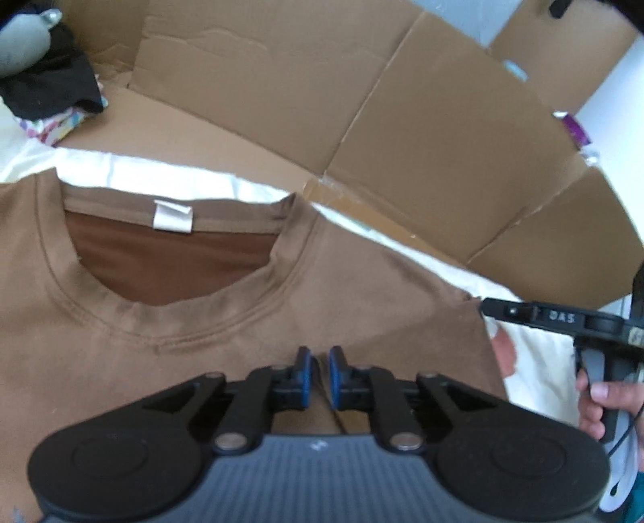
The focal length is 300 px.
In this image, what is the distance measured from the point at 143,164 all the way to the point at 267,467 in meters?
0.236

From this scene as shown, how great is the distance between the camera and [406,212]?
0.317 m

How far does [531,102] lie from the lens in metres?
0.181

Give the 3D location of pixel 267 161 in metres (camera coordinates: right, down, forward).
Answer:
(-0.055, -0.128, 0.282)

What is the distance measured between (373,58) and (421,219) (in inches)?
7.23

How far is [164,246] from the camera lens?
0.156 meters

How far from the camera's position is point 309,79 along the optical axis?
0.758 feet

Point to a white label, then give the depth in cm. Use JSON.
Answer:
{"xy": [173, 215], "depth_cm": 16.4}

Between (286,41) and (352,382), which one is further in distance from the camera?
(286,41)

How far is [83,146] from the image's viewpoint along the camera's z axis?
0.625ft

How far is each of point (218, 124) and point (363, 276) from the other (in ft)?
0.790

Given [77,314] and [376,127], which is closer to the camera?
[77,314]

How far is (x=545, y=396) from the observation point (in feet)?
0.869

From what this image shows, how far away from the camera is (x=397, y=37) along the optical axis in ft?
0.595

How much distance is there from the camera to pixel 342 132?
0.877 ft

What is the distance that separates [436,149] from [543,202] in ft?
0.441

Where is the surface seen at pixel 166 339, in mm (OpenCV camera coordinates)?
(-80, 28, 138)

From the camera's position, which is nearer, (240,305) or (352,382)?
(352,382)

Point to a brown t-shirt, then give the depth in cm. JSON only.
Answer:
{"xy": [242, 322], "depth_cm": 16.0}
